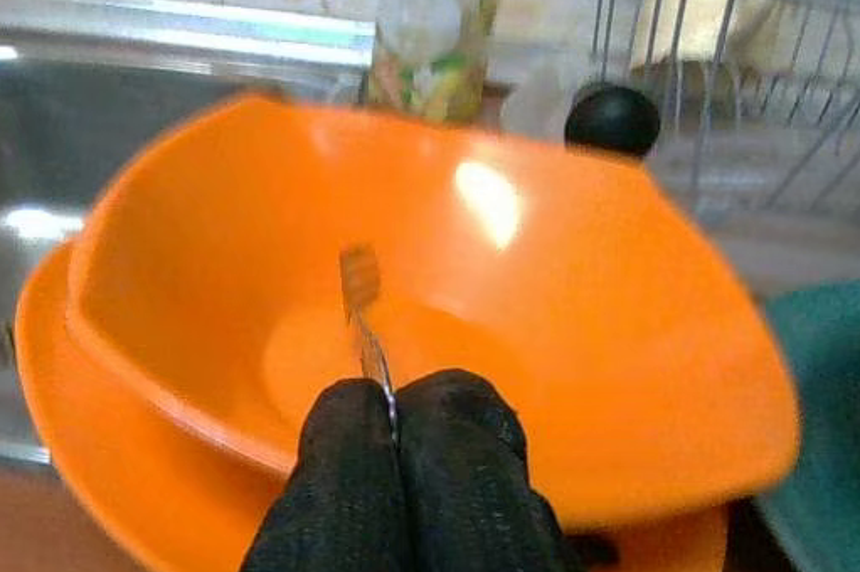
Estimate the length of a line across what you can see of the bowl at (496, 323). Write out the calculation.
True size ≈ 17.9 cm
Opposite edges: (75, 245), (788, 378)
Apparent size = √((788 − 75)² + (378 − 245)²) = 725 px
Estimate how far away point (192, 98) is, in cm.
52.5
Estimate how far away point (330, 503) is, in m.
0.068
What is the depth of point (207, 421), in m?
0.127
